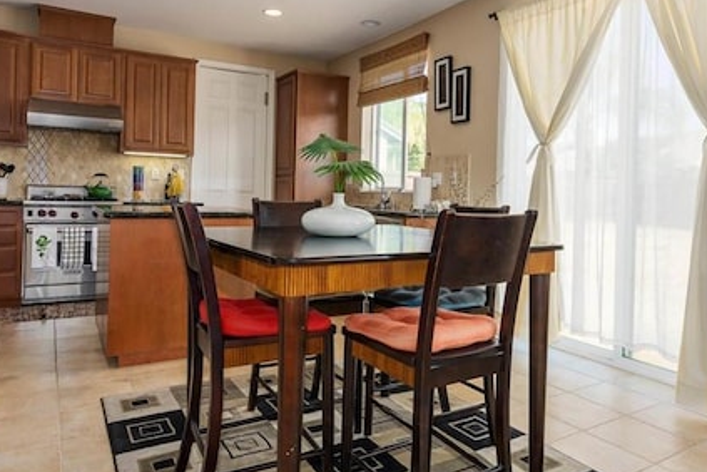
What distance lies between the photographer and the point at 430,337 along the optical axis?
1426 millimetres

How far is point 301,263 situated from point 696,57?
230 cm

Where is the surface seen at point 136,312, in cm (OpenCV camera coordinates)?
(-123, 42, 317)

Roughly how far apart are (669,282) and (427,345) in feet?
6.31

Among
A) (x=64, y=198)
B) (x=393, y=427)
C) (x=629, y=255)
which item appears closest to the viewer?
(x=393, y=427)

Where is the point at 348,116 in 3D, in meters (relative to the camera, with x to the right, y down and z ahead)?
(-0.05, -1.32, 5.86)

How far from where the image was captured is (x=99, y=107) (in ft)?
16.0

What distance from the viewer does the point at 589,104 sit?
3140 mm

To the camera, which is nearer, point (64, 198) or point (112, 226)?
point (112, 226)

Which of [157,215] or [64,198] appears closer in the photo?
[157,215]

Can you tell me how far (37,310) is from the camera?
14.7 ft

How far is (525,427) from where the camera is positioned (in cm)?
238

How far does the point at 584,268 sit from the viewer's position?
3.20m

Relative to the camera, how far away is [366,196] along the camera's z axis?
552 cm

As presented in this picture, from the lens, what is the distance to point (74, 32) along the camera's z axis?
4.79m

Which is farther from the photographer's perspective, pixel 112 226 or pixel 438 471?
pixel 112 226

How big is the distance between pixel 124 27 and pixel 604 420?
5.20 m

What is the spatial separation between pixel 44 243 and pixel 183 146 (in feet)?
4.92

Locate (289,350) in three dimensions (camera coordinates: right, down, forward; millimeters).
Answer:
(-160, 289, 1416)

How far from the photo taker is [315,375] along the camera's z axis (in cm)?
270

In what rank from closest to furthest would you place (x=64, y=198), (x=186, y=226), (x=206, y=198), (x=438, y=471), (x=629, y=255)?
(x=186, y=226)
(x=438, y=471)
(x=629, y=255)
(x=64, y=198)
(x=206, y=198)

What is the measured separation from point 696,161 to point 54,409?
3.26m

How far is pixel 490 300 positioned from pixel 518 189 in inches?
59.1
